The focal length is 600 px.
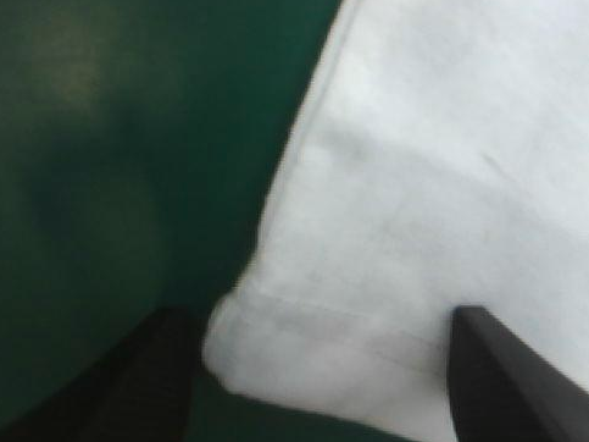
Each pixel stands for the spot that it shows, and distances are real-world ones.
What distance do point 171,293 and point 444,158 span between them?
58mm

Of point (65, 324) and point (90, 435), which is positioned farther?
point (65, 324)

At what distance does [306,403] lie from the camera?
133 mm

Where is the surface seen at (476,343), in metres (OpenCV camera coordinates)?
(0.031, 0.021, 0.102)

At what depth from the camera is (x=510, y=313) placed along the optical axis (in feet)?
0.396

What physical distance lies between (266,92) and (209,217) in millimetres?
26

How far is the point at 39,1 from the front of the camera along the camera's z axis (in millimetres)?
93

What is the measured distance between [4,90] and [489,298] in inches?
3.75

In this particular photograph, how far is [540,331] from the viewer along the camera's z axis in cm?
12.3

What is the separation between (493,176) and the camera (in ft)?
0.348

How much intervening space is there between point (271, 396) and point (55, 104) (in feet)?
0.240

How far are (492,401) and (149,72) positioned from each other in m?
0.076

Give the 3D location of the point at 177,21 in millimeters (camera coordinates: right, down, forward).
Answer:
(-18, -31, 94)

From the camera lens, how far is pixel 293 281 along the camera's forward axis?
0.117 metres

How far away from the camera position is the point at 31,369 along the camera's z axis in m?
0.131

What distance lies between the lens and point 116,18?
94mm

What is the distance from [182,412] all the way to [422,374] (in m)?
0.049

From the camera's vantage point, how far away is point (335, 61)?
9.7cm

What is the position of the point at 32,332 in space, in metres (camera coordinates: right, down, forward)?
(-0.053, 0.022, 0.126)

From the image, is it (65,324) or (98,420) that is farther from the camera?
(65,324)

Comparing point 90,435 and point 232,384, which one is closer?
point 90,435
